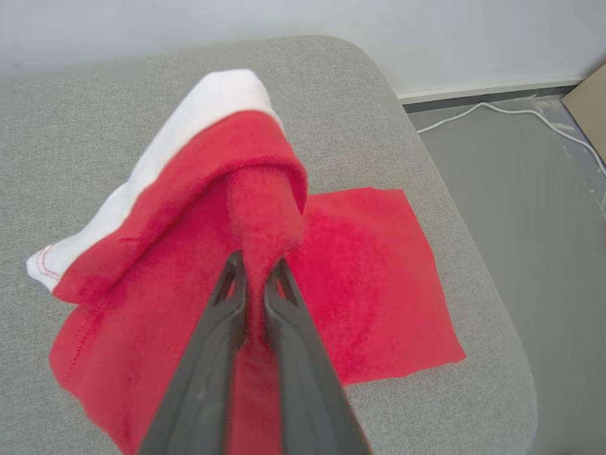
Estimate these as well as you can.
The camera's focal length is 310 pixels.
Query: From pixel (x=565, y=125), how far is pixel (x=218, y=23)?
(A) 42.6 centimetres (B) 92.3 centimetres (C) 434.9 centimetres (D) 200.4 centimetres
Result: (B)
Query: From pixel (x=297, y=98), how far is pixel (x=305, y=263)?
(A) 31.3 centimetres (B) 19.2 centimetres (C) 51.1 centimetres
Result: (B)
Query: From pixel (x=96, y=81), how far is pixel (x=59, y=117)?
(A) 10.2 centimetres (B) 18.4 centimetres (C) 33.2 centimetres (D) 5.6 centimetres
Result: (D)
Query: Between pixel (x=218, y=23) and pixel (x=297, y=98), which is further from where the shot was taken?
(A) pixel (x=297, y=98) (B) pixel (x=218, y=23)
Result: (B)
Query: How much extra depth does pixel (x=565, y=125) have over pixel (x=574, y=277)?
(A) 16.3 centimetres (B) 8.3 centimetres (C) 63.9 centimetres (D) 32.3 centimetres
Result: (A)
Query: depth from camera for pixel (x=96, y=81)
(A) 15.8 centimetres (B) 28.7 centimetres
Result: (B)
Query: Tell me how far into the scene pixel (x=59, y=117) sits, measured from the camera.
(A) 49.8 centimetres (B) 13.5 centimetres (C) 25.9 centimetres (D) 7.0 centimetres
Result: (C)
